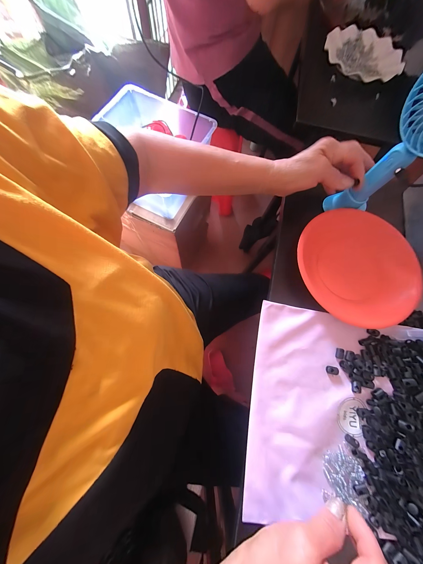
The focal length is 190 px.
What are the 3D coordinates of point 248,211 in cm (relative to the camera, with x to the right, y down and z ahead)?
(20.8, -39.8, 107.1)

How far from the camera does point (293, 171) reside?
27.7 cm

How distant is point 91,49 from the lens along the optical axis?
28.07 inches

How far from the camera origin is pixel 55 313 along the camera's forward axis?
13.9cm

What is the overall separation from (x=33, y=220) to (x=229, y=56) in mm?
778

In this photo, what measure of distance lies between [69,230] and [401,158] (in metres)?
0.394

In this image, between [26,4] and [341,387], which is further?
[26,4]

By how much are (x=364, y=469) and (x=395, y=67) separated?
32.07 inches

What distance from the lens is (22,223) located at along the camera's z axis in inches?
5.19

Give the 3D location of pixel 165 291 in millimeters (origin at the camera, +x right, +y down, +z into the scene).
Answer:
(-57, 11, 235)

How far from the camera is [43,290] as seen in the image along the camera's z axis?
0.448ft

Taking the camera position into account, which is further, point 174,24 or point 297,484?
point 174,24

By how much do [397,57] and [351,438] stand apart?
80.7 cm

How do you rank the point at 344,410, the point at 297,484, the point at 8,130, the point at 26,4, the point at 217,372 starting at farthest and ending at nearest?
1. the point at 26,4
2. the point at 217,372
3. the point at 344,410
4. the point at 297,484
5. the point at 8,130

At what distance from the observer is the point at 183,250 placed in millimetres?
1194

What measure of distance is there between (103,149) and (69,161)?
0.180ft

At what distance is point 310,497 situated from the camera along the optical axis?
23.3cm

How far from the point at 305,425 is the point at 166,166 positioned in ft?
1.385

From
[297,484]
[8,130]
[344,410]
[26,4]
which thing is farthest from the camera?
[26,4]

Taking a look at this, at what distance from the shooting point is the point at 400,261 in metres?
0.308

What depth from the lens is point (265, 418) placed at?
10.03 inches

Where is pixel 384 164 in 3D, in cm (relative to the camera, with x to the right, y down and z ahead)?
(24.3, -16.5, 26.8)
